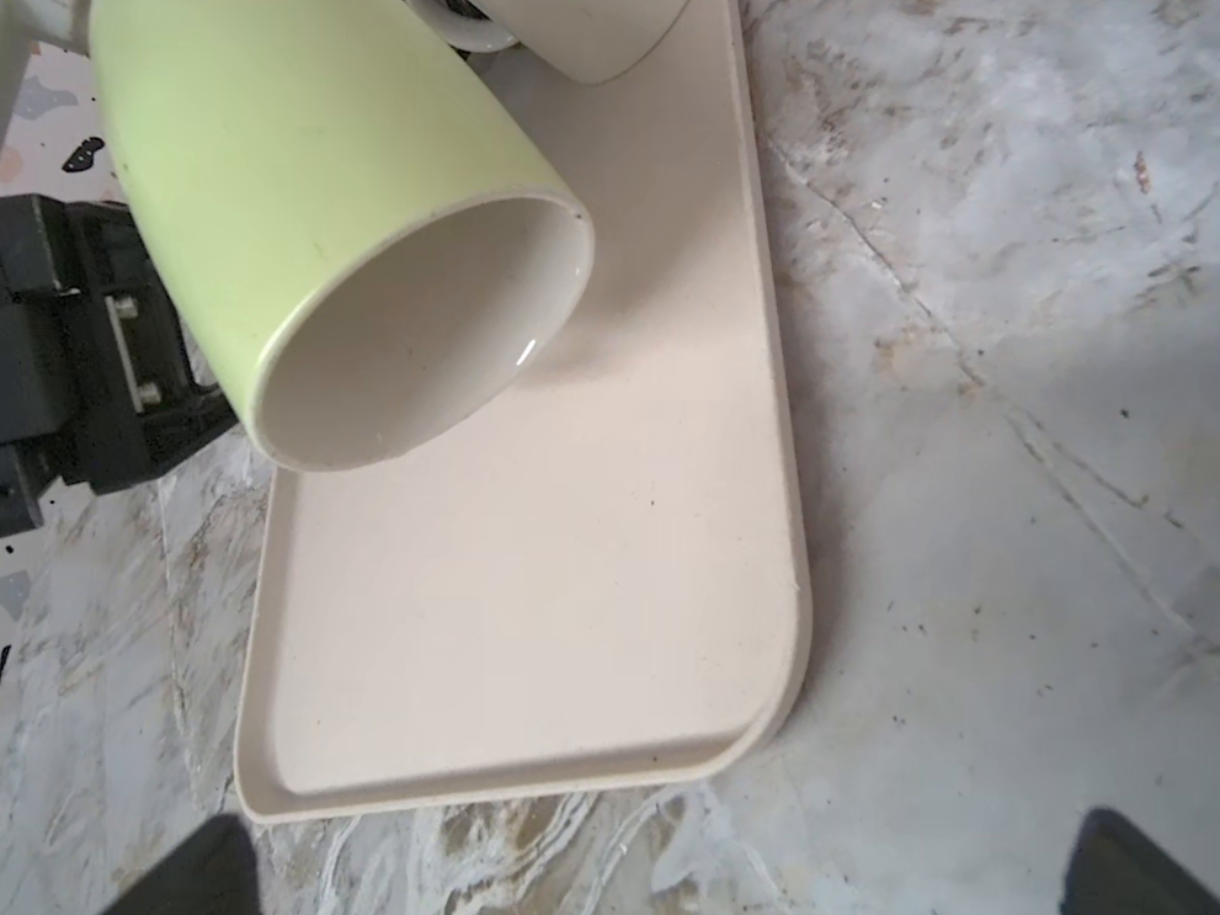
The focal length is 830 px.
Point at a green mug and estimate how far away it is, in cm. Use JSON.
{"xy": [366, 233], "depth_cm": 13.7}
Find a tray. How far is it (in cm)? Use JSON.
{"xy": [529, 597], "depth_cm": 26.1}
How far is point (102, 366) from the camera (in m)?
0.196
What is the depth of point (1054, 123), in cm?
19.1
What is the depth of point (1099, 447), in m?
0.165
